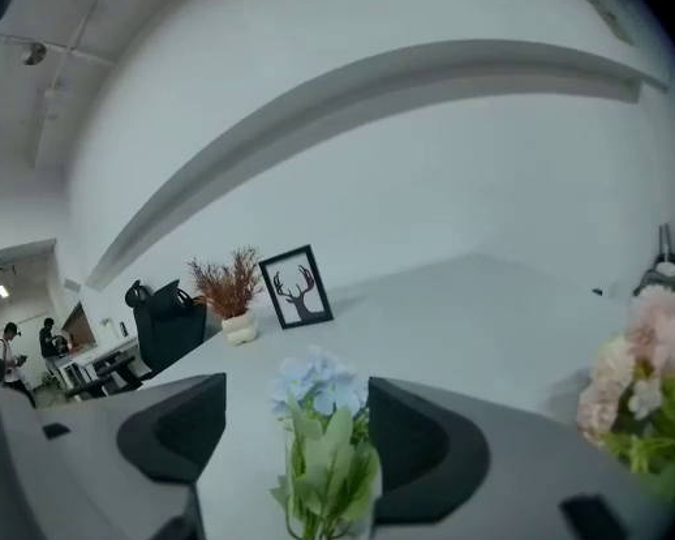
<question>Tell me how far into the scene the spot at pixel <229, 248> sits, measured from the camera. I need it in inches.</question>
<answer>32.8</answer>
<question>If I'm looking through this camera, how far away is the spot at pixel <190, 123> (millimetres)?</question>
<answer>583</answer>
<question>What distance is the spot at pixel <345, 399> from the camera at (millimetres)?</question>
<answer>127</answer>
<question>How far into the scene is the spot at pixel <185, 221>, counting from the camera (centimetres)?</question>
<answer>85.3</answer>
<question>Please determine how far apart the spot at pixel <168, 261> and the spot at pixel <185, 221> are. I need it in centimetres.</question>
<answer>30.2</answer>
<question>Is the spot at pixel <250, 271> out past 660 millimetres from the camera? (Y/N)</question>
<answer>N</answer>
